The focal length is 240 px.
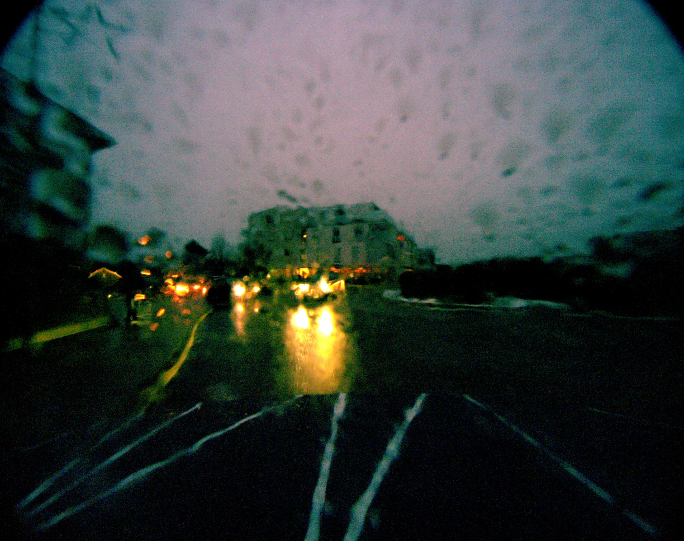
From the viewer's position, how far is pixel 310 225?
3994cm

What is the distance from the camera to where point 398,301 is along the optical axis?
1209 cm

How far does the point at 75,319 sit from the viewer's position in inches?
214

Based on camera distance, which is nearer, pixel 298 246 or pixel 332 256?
pixel 332 256

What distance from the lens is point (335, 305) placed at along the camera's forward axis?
12.4m

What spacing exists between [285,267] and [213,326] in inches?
1333

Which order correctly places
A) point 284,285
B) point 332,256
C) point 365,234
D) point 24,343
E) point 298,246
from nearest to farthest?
1. point 24,343
2. point 284,285
3. point 365,234
4. point 332,256
5. point 298,246

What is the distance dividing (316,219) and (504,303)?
33.8 m

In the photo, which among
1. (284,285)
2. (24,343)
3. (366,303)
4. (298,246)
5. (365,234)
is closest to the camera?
(24,343)

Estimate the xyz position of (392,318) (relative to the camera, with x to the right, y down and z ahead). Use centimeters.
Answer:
(172, 158, 846)

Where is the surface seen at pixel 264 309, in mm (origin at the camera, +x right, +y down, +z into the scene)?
(-3807, 1747, 11617)

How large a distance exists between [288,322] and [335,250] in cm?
3004

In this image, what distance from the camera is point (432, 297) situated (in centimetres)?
1216

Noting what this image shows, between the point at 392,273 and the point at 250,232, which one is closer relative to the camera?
the point at 392,273

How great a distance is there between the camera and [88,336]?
6.15 meters

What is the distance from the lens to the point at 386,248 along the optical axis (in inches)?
1347

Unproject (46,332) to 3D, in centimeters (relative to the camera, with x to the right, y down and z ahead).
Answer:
(-594, 117, 480)

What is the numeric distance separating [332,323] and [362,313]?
2078mm

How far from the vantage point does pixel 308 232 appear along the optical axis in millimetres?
39802

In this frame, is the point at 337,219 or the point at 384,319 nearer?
the point at 384,319

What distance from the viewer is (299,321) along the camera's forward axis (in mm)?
8434

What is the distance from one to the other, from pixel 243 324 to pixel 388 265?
27.9 metres

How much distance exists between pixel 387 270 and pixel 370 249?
4.28m
